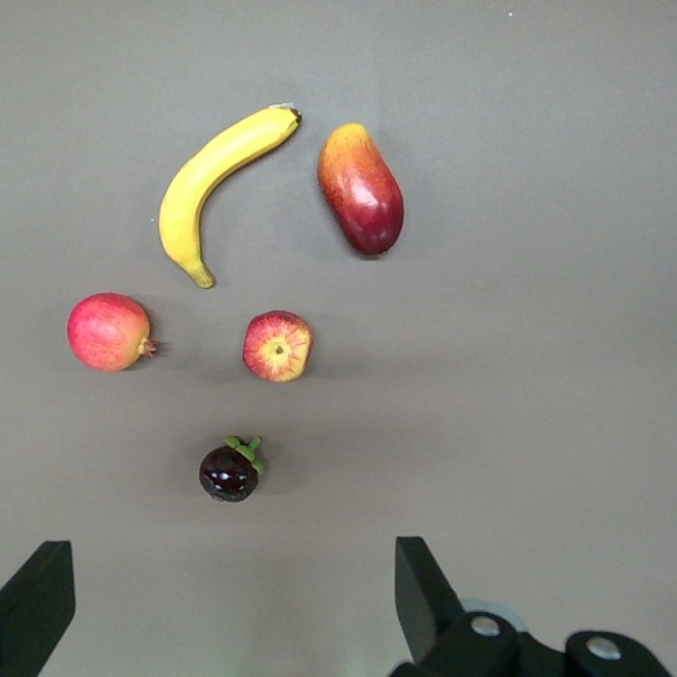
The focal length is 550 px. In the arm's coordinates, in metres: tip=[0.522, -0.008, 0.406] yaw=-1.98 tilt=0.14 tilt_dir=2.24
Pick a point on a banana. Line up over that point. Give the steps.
Banana: at (260, 133)
Going straight down, the gripper lands at: (286, 333)
Offset right in the image: about -0.022 m
Offset up in the image: about 0.182 m
Image right, in the arm's axes = (cos(yaw), sin(yaw)) = (cos(-1.98), sin(-1.98)) = (-0.398, -0.917)
Image up, in the arm's axes = (-sin(yaw), cos(yaw)) = (0.917, -0.398)
Move = offset right * image right + offset up * image up = -0.022 * (-0.398, -0.917) + 0.182 * (0.917, -0.398) = (0.176, -0.052) m
New position = tip + move = (0.522, -0.008) + (0.176, -0.052) = (0.698, -0.060) m
Distance to move = sqrt(0.176^2 + (-0.052)^2) = 0.184 m
Lined up before the move (within 0.02 m)? 0.184 >= 0.02, so no
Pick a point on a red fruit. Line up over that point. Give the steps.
Red fruit: at (106, 325)
Going straight down, the gripper lands at: (286, 333)
Offset right in the image: about -0.166 m
Offset up in the image: about 0.011 m
Image right, in the arm's axes = (cos(yaw), sin(yaw)) = (cos(-1.98), sin(-1.98)) = (-0.398, -0.917)
Image up, in the arm's axes = (-sin(yaw), cos(yaw)) = (0.917, -0.398)
Move = offset right * image right + offset up * image up = -0.166 * (-0.398, -0.917) + 0.011 * (0.917, -0.398) = (0.076, 0.148) m
New position = tip + move = (0.522, -0.008) + (0.076, 0.148) = (0.598, 0.140) m
Distance to move = sqrt(0.076^2 + 0.148^2) = 0.166 m
Lined up before the move (within 0.02 m)? 0.166 >= 0.02, so no
